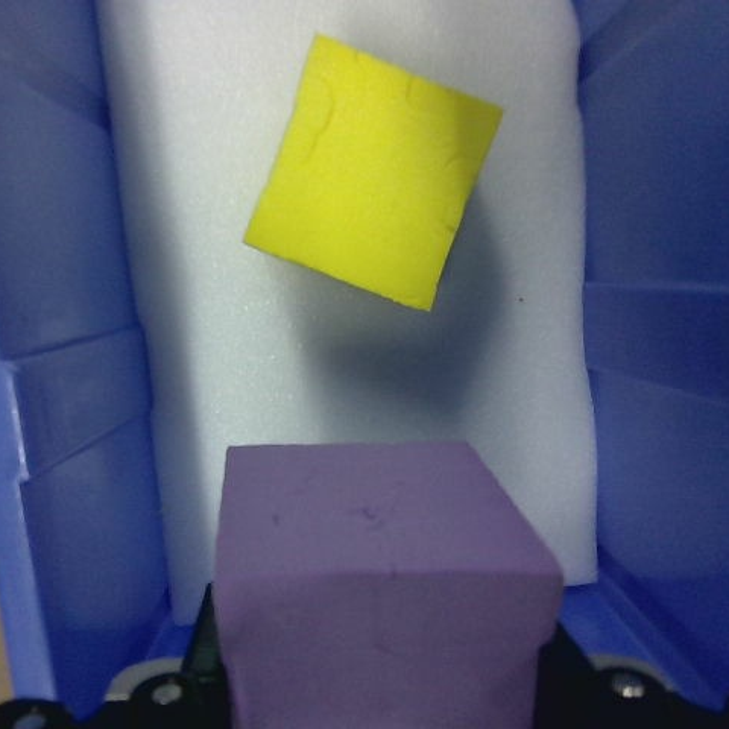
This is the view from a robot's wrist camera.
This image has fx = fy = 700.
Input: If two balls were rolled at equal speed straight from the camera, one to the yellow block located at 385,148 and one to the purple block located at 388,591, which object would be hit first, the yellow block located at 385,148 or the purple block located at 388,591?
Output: The purple block
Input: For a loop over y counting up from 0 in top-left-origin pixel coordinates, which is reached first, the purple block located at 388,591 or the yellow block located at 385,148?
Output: The yellow block
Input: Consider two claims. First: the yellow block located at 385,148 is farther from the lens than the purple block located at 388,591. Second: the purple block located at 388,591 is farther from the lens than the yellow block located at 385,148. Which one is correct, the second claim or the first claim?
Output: The first claim
